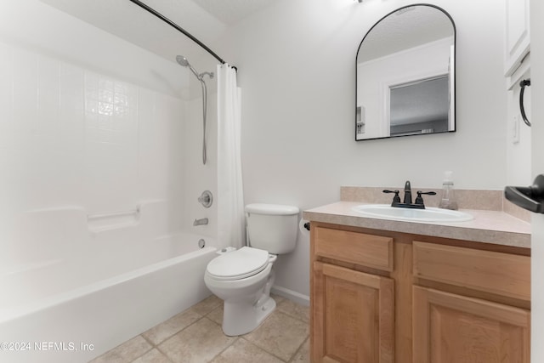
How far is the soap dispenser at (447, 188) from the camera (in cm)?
111.2
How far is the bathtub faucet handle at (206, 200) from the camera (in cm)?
221.9
